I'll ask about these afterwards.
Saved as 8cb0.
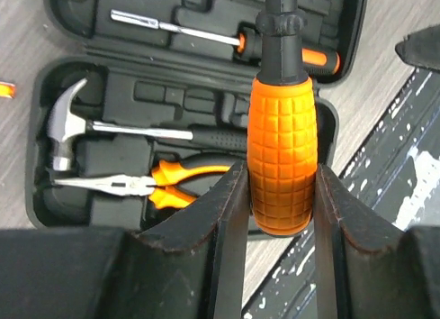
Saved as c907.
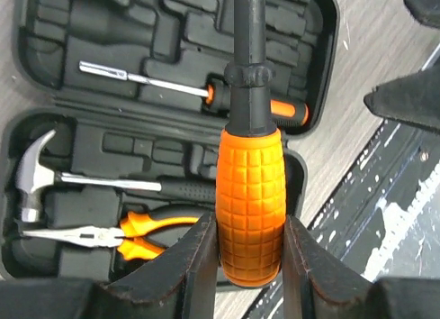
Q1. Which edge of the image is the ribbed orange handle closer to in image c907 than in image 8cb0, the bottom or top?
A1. bottom

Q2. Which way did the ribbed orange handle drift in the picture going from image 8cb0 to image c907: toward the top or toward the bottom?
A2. toward the bottom

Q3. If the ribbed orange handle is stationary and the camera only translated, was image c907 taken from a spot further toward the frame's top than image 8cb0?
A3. yes

